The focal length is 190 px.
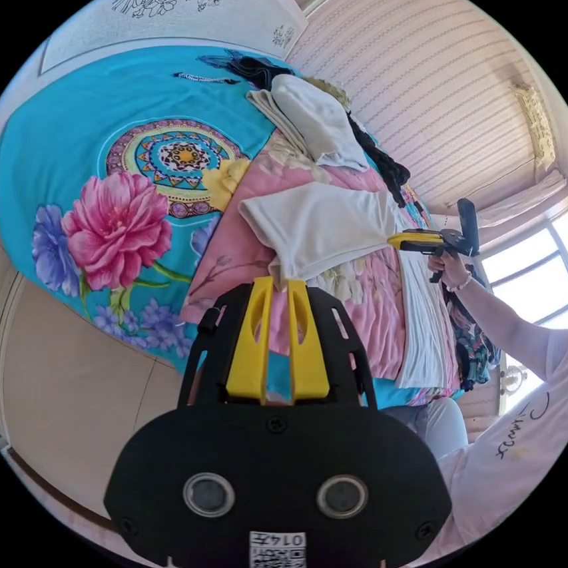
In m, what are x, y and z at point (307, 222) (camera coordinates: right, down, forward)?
(0.030, -0.077, 0.228)

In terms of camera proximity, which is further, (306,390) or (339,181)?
(339,181)

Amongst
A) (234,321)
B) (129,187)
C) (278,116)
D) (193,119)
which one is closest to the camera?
(234,321)

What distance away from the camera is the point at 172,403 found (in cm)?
48.6

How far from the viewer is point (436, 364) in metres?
0.44

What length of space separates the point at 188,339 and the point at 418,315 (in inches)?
19.84

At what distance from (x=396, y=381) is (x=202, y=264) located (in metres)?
0.38

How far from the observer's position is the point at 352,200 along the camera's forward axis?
1.109 ft

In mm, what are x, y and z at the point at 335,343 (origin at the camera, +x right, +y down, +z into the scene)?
(23, 26, 78)

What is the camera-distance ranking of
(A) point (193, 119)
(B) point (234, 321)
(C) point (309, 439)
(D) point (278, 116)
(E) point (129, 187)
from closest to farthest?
(C) point (309, 439), (B) point (234, 321), (E) point (129, 187), (A) point (193, 119), (D) point (278, 116)

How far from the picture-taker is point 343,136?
342 mm

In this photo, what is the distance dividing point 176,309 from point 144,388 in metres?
0.56

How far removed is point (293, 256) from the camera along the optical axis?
19.8cm

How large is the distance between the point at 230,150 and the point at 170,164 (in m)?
0.09

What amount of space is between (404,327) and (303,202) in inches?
12.45

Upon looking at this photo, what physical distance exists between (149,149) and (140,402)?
68.2 centimetres

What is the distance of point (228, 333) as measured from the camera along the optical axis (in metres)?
0.08

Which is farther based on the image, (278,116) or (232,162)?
(278,116)

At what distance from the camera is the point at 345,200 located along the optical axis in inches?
12.52

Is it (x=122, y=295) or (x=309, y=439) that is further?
(x=122, y=295)

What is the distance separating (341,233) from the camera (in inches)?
10.45

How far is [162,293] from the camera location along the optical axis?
0.14 m

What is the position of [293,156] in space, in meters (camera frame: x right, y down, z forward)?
(0.016, -0.224, 0.283)
